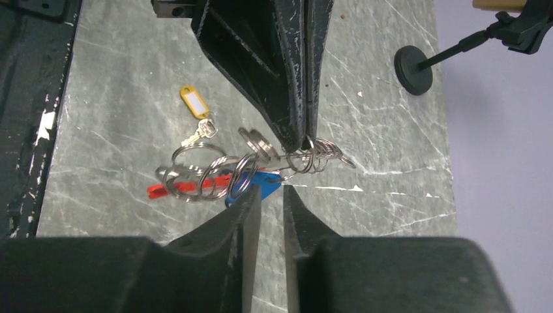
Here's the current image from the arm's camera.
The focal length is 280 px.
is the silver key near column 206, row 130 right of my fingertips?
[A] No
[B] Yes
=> [A]
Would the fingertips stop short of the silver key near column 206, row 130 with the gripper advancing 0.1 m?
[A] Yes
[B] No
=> [A]
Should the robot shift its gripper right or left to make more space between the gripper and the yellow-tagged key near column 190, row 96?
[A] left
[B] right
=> [B]
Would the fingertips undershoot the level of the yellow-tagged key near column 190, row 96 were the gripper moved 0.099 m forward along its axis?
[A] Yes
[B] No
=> [A]
